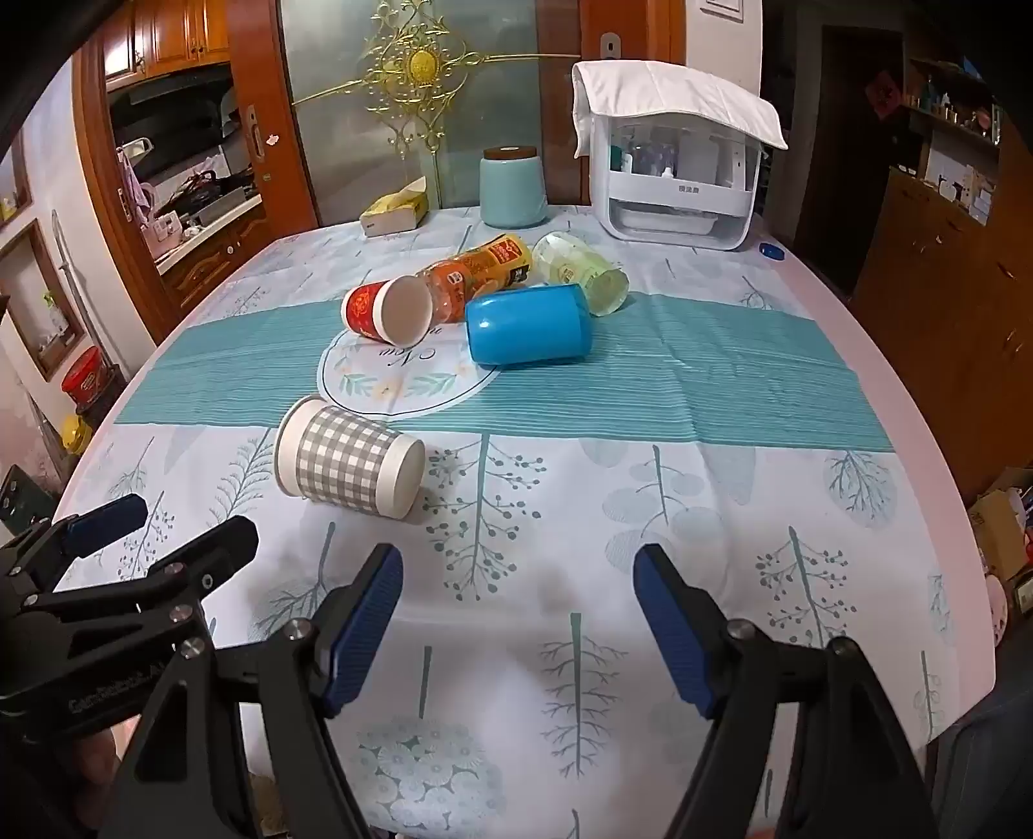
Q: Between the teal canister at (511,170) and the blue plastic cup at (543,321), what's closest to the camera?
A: the blue plastic cup
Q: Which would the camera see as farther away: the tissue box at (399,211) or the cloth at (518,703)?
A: the tissue box
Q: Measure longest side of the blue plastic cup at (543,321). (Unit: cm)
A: 10.0 cm
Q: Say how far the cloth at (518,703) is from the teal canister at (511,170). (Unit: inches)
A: 25.2 in
